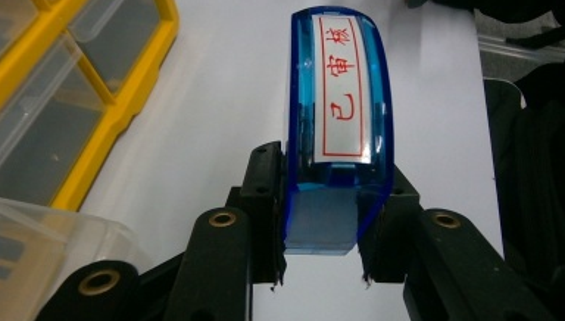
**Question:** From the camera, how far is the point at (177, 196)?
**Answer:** approximately 274 mm

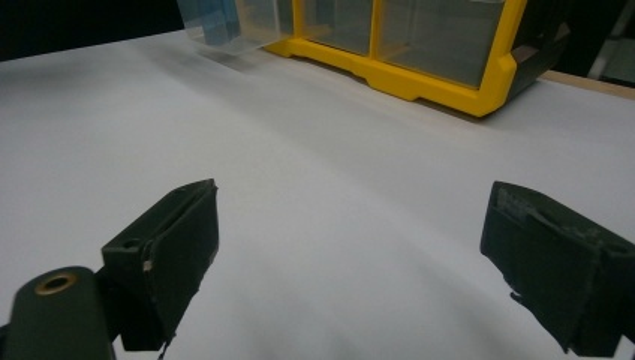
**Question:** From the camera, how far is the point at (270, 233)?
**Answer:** approximately 183 mm

